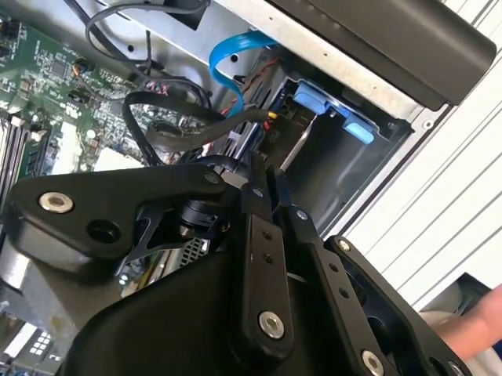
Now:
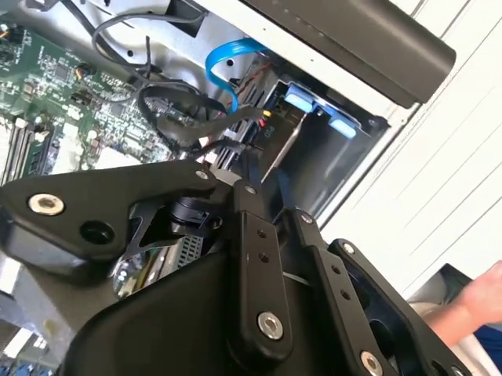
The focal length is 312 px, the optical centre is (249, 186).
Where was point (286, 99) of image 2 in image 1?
[295, 98]
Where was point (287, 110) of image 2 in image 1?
[295, 111]
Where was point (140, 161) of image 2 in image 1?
[141, 163]
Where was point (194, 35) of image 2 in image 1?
[194, 28]
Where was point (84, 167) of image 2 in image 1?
[83, 167]
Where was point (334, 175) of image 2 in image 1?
[347, 182]
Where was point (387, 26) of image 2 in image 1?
[415, 14]
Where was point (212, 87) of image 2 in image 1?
[216, 85]
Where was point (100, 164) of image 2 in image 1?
[99, 165]
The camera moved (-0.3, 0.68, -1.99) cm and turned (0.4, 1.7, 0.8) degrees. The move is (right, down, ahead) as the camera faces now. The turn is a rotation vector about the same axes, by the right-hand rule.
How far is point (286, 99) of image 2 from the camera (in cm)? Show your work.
Match in image 1: (295, 98)
Lens distortion: small
With the camera's turn undone = (295, 98) rotated by (-0.4, -1.7, -0.8) degrees = (284, 100)
Shift in x = 284 − 286 = -2 px, too small to triangulate
Depth ≈ 17.9 cm
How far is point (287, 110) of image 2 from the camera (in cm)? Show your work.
Match in image 1: (295, 111)
Lens distortion: small
With the camera's turn undone = (295, 111) rotated by (-0.4, -1.7, -0.8) degrees = (284, 113)
Shift in x = 284 − 287 = -3 px, too small to triangulate
Depth ≈ 18.9 cm
